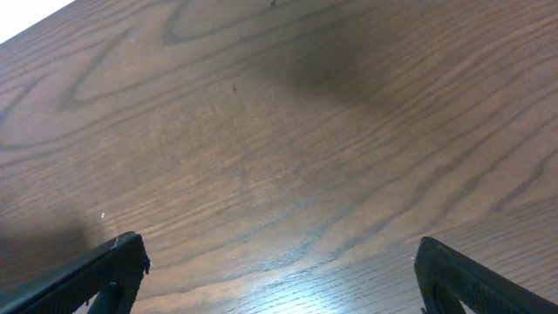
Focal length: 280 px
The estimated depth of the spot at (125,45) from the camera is 291 mm.
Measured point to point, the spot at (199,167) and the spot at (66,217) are 158 mm apart.
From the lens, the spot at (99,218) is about 283 mm away.
